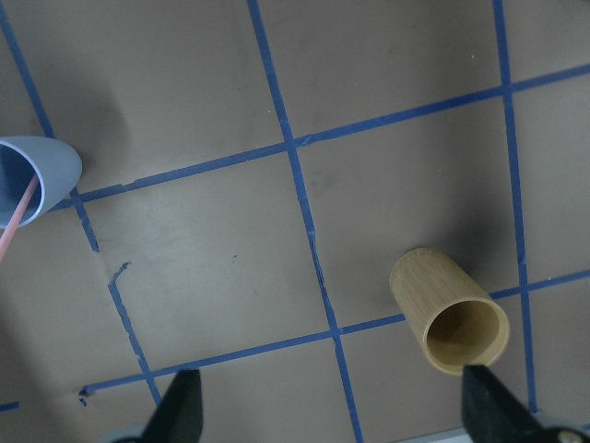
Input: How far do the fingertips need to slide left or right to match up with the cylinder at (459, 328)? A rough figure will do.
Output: 16 centimeters right
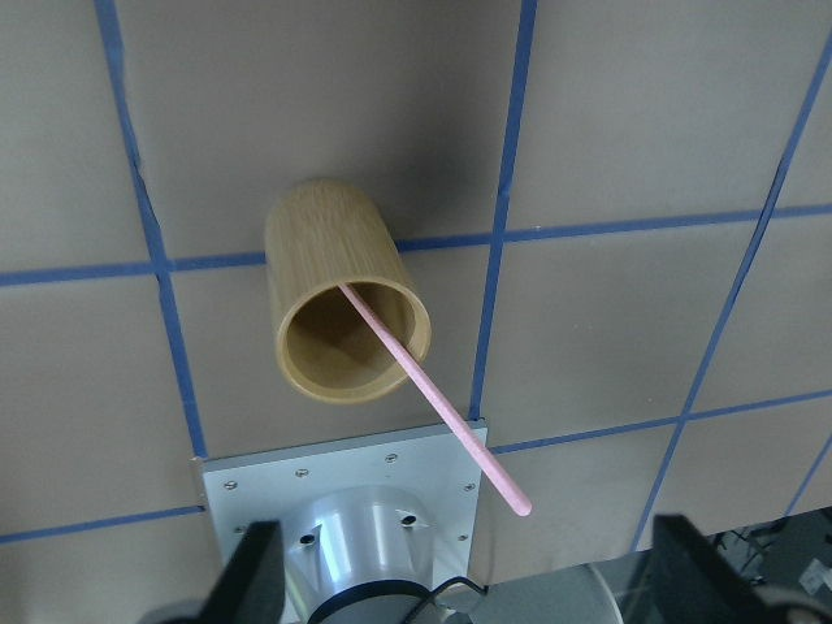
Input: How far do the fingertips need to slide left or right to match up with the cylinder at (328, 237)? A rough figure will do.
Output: 6 centimeters left
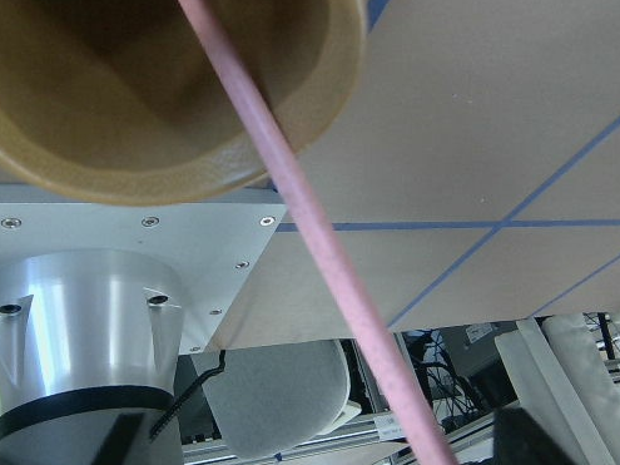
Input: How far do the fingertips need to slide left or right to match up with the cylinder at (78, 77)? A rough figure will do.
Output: 6 centimeters left
